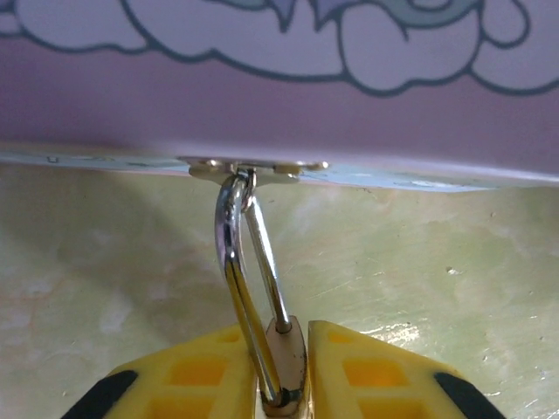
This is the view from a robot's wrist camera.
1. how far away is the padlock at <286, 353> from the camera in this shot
approximately 8.0 cm
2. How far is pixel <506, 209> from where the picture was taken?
approximately 12.8 cm
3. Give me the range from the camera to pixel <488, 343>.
approximately 12.8 cm
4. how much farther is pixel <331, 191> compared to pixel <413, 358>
approximately 4.9 cm
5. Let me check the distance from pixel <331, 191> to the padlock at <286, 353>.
approximately 5.8 cm
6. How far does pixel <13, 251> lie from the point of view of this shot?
approximately 10.3 cm
